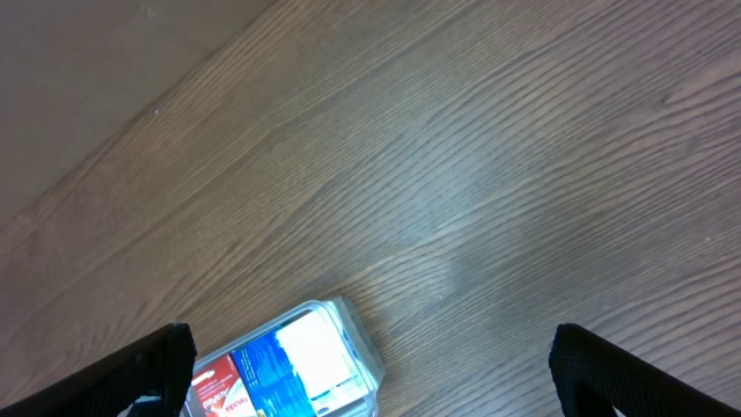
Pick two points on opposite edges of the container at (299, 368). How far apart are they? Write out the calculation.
True size ≈ 22.9 cm
Edges: (205, 357), (380, 357)
Size in the image = 380 - 205 = 175 px
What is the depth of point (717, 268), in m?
0.36
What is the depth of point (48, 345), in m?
0.61
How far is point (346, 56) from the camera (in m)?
0.48
